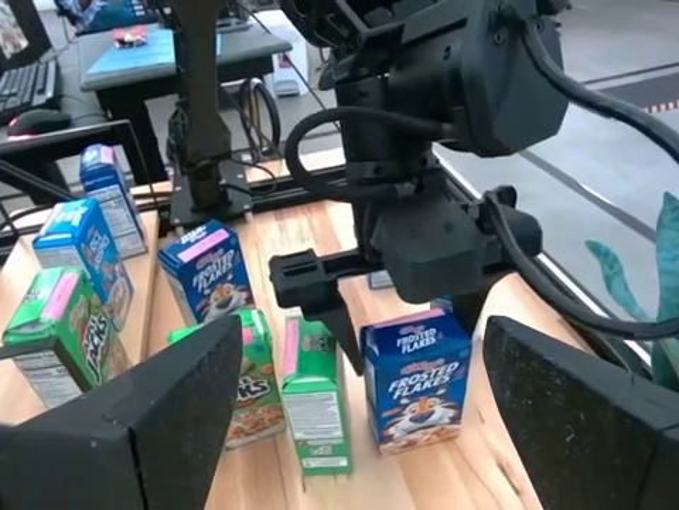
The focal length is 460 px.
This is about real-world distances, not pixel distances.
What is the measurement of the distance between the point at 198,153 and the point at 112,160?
150mm

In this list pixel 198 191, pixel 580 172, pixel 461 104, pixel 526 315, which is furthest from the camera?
pixel 580 172

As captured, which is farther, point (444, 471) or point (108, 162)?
point (108, 162)

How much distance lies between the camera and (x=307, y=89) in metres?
3.498

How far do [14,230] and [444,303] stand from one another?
2.102 feet

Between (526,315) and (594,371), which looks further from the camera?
(526,315)

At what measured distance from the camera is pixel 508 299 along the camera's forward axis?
0.531 meters

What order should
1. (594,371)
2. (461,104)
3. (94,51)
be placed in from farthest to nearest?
(94,51), (461,104), (594,371)

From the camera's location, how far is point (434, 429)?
382 millimetres

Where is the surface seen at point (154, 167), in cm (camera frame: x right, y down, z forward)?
(-42.8, -20.1, 103.6)

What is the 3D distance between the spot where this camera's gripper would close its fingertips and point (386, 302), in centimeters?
43.9

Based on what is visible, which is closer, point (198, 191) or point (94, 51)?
point (198, 191)

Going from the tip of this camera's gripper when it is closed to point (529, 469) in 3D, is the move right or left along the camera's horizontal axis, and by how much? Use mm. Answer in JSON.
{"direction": "right", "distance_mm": 30}

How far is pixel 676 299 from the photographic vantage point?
29.1 centimetres

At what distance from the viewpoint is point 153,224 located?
64.8 centimetres

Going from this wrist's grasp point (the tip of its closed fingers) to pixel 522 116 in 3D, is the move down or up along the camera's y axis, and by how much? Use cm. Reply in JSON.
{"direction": "up", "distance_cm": 8.2}

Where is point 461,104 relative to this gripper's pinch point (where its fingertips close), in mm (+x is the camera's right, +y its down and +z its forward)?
(50, -88, 102)

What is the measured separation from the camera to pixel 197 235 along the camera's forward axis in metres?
0.460

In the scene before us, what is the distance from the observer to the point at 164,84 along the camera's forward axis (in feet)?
3.167

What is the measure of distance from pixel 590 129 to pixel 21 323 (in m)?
3.325

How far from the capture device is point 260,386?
373mm

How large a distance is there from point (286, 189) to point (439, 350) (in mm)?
494

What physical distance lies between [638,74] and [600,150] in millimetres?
1459

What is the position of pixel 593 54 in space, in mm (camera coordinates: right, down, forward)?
(2237, -1767, 4080)

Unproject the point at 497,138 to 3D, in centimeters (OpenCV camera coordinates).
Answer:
(7.0, -5.2, 20.6)

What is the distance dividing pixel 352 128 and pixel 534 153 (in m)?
2.791

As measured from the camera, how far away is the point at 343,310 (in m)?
0.298
